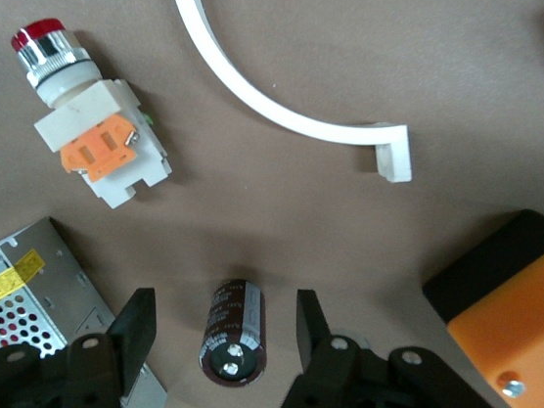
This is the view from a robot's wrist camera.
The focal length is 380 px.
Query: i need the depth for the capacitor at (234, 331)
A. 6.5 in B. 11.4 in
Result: A. 6.5 in
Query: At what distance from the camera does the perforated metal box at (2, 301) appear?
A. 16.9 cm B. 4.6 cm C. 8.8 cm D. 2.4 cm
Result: A. 16.9 cm
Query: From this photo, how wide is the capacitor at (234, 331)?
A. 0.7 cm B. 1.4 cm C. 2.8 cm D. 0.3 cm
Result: C. 2.8 cm
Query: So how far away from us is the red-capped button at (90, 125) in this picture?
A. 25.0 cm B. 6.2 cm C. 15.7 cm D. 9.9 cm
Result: C. 15.7 cm
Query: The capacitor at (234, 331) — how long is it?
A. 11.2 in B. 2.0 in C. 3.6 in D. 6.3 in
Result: B. 2.0 in
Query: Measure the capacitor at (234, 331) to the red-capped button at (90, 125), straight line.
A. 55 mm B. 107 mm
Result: B. 107 mm
